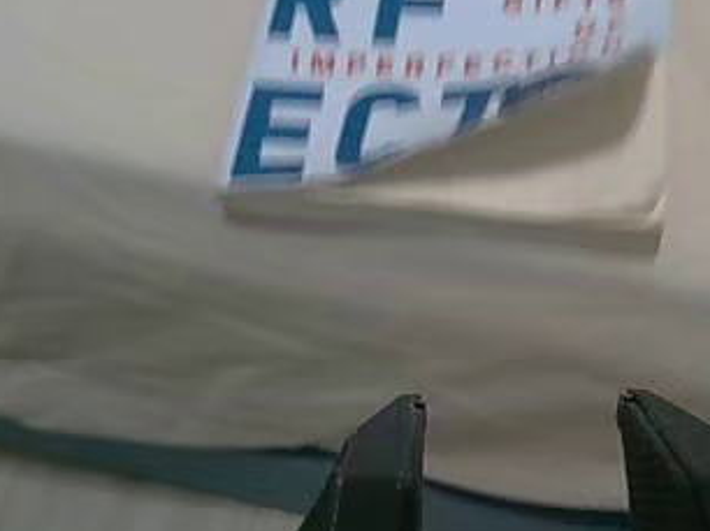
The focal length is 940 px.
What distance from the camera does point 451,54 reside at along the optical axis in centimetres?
32.3

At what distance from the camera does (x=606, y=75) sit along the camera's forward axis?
12.14 inches

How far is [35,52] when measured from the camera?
358 mm

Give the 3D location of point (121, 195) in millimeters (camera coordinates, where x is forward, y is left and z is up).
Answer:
(344, 82, 24)

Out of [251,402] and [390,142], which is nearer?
[390,142]

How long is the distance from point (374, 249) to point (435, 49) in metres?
0.071

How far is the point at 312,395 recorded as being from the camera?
411mm

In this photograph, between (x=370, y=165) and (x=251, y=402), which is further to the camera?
(x=251, y=402)

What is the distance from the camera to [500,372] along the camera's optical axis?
353 millimetres

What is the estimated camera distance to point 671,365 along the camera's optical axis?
32.4 centimetres

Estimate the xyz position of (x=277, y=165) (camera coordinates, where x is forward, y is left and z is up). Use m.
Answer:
(0.312, 0.025, 0.032)

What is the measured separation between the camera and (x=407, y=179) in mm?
304

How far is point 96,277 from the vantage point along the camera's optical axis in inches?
14.91

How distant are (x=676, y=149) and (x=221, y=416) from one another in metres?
0.245

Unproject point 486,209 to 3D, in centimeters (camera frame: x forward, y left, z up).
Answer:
(29.8, -4.2, 1.7)

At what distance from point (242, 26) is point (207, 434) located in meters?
0.211

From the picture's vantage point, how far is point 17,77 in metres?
0.354

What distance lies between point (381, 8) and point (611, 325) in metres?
0.139

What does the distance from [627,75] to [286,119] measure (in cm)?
11.5

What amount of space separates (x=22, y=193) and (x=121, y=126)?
48 millimetres

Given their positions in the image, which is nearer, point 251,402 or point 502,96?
point 502,96
